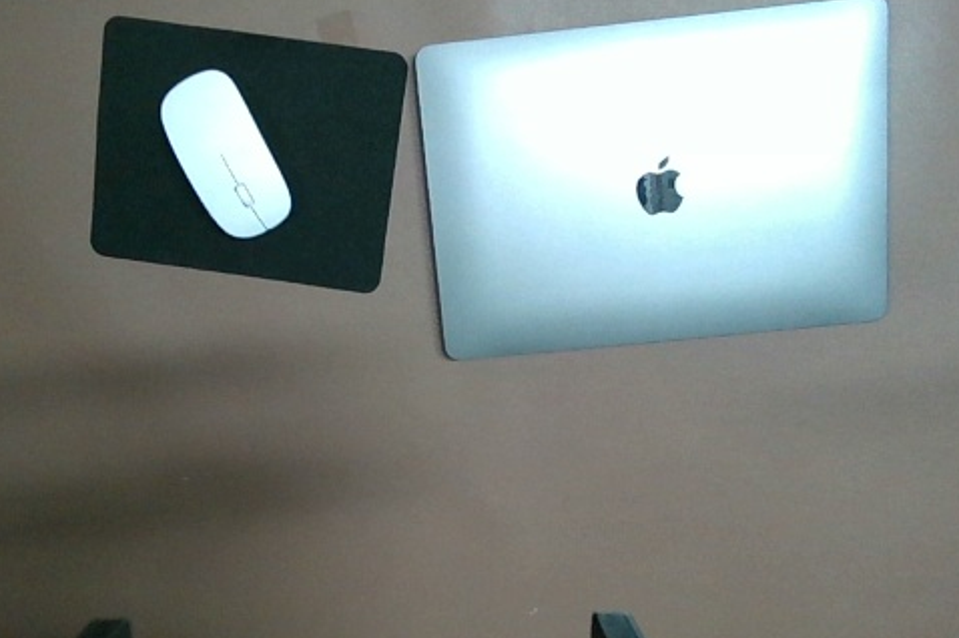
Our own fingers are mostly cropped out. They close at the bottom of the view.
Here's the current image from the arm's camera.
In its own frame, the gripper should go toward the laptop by 0.173 m to the right and 0.137 m up.
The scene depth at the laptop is 0.518 m.
